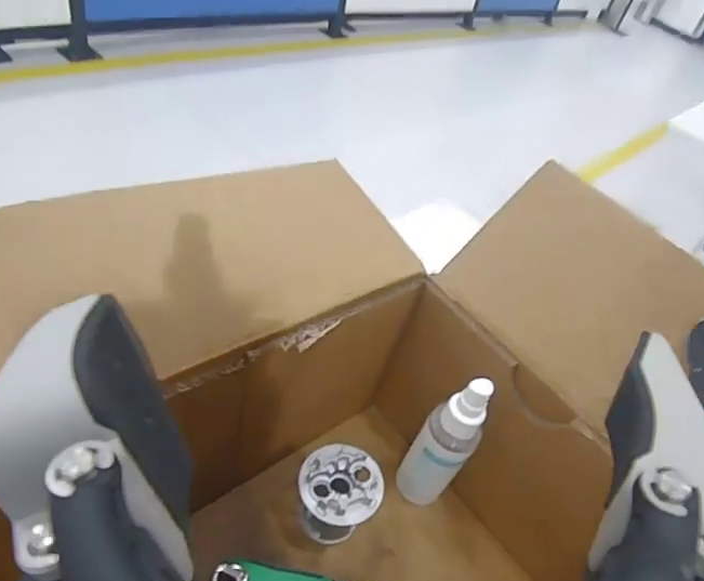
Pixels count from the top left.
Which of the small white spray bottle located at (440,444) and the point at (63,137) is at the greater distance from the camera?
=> The point at (63,137), it's more distant.
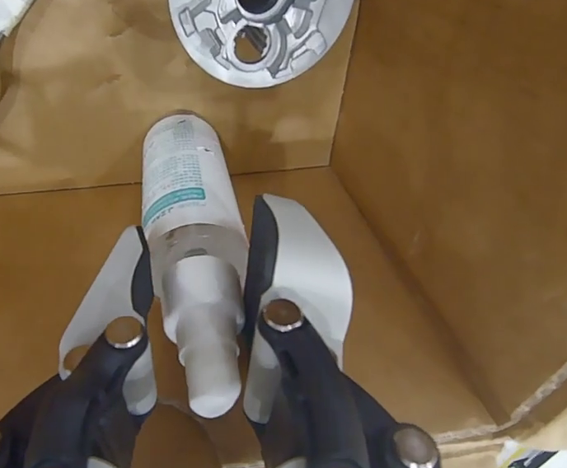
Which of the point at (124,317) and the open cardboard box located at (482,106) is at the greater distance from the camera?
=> The open cardboard box located at (482,106), it's more distant.
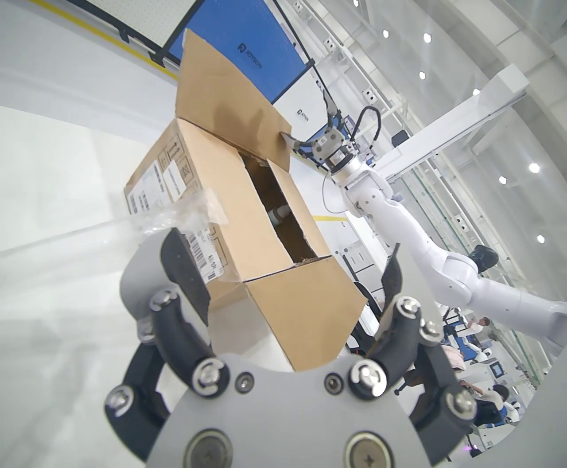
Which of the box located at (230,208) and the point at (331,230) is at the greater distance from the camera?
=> The point at (331,230), it's more distant.
